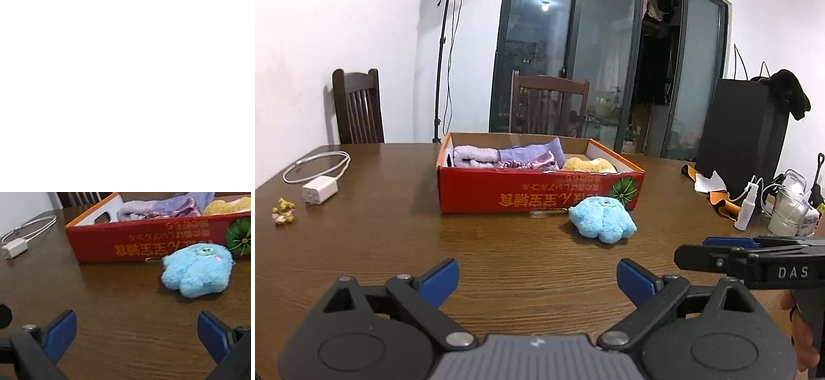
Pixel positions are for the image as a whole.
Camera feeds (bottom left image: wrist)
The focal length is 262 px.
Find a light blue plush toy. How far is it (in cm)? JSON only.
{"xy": [195, 271], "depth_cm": 29.0}
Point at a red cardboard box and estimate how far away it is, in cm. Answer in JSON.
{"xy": [172, 242], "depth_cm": 36.7}
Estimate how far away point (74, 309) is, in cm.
33.0
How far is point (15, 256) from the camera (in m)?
0.576
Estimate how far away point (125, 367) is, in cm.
22.6
